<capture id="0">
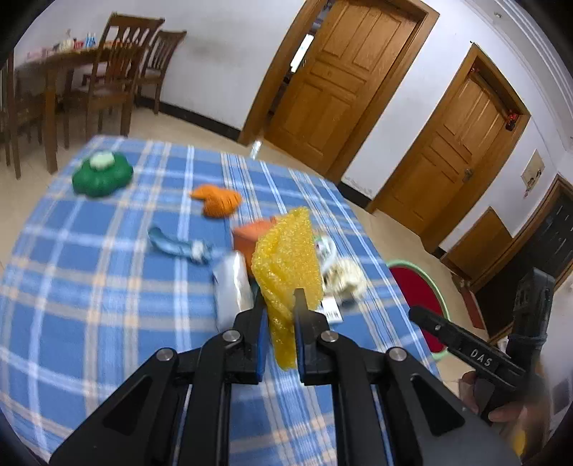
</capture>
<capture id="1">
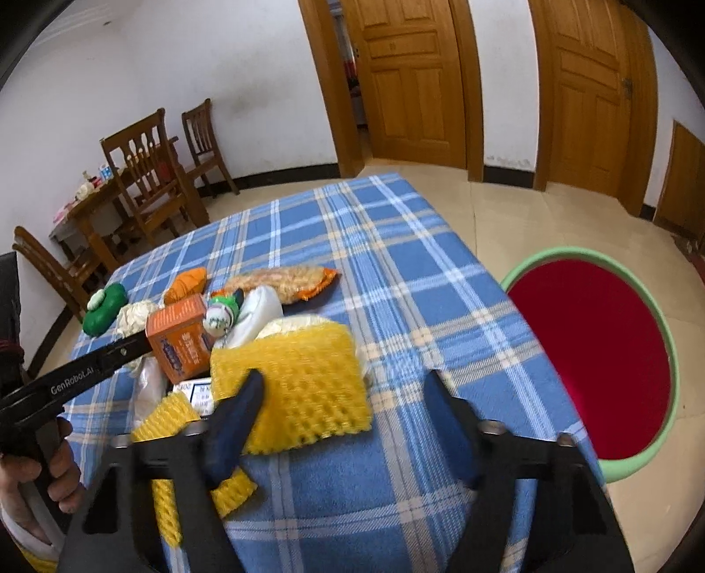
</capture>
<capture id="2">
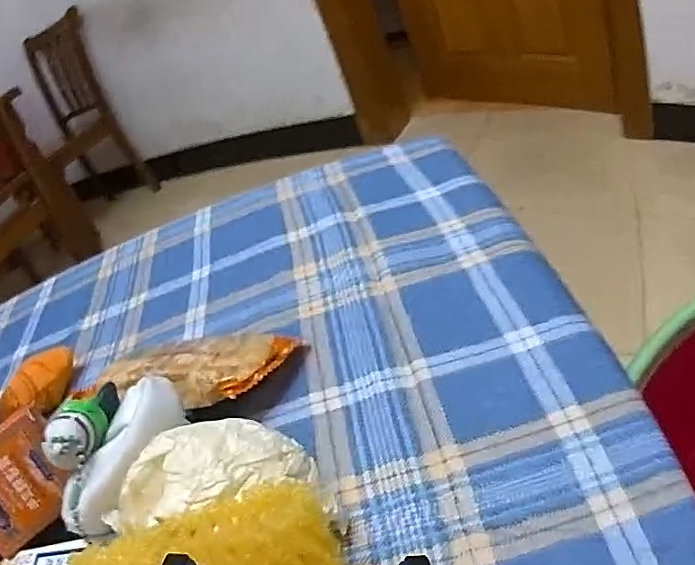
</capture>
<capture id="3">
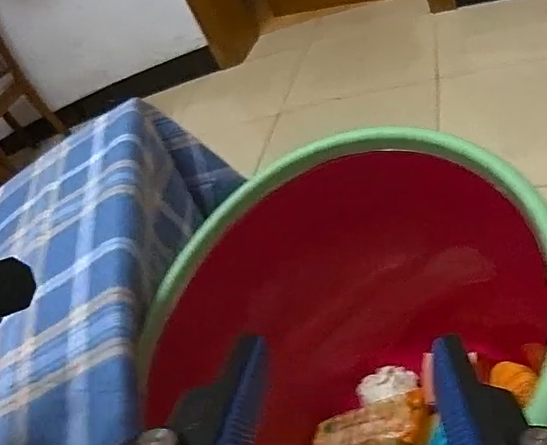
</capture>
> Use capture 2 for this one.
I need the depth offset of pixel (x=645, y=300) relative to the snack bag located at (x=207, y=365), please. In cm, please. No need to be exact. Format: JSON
{"answer_cm": 78}
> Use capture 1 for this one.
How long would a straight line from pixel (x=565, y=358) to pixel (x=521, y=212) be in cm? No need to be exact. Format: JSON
{"answer_cm": 122}
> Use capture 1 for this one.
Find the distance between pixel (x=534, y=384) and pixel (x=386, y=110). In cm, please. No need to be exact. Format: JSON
{"answer_cm": 211}
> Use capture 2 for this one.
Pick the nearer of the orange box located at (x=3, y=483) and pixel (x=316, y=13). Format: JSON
{"answer": "orange box located at (x=3, y=483)"}
